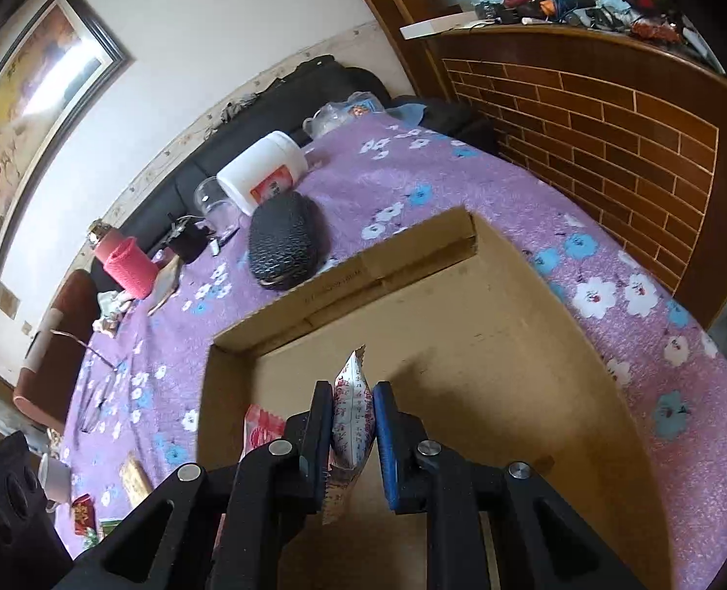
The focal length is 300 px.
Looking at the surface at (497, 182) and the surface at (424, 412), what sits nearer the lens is the surface at (424, 412).
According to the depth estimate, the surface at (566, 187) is 0.695 m from the camera.
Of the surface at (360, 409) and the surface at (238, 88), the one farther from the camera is the surface at (238, 88).
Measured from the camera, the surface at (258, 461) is 0.067 m away.
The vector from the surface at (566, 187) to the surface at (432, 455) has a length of 0.928 m.
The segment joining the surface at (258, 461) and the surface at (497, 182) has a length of 0.246 m.
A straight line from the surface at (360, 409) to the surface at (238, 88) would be 1.645 m long.
